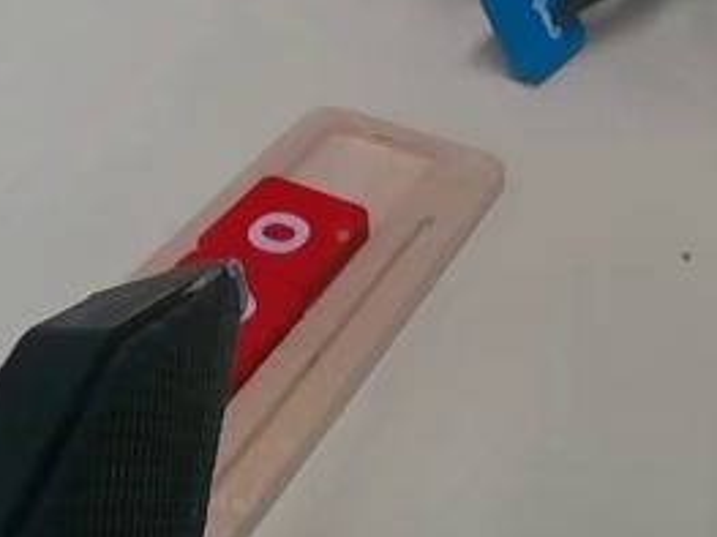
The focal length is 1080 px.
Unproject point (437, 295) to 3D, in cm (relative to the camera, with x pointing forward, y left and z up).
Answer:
(27.9, -2.0, -0.6)

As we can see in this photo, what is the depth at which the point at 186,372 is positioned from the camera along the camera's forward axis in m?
0.09

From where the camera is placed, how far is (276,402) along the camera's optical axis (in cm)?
24.8

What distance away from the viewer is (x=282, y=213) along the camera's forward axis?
28.7 cm

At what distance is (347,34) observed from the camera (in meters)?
0.38

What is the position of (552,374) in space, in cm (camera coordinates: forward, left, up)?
(25.7, -4.6, -2.5)

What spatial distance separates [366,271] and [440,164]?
1.98 inches

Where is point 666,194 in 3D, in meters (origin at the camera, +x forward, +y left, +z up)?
(0.305, -0.088, 0.022)

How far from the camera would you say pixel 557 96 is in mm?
341

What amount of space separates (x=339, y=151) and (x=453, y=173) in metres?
0.04

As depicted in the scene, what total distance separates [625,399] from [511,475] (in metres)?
0.04

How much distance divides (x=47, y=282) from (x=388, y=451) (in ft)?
0.34

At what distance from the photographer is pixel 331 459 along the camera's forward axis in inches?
9.53

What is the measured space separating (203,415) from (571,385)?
170mm

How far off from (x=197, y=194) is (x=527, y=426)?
0.12 m

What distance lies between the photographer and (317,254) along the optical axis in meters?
0.27

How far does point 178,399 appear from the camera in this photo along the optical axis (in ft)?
0.30

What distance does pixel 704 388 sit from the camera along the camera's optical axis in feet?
0.83
